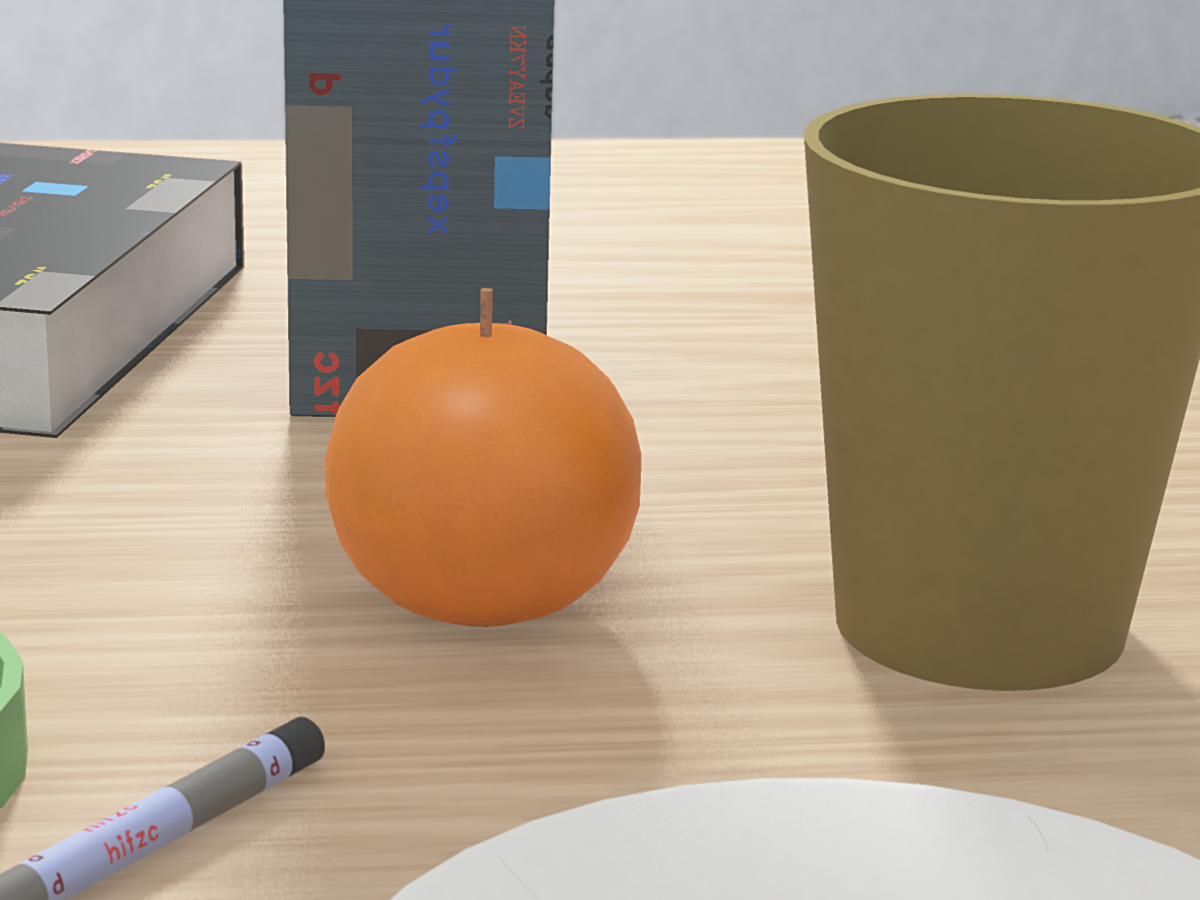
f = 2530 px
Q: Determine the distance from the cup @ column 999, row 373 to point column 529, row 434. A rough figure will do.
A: roughly 10 centimeters
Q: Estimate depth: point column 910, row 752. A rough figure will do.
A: It's 50 centimeters away.
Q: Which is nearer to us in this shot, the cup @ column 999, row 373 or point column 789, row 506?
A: The cup @ column 999, row 373, I think.
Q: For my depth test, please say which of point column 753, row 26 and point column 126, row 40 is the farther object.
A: point column 753, row 26
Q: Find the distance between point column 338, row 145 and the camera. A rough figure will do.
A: Around 64 centimeters.
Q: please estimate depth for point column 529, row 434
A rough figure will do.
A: It's about 51 centimeters away.
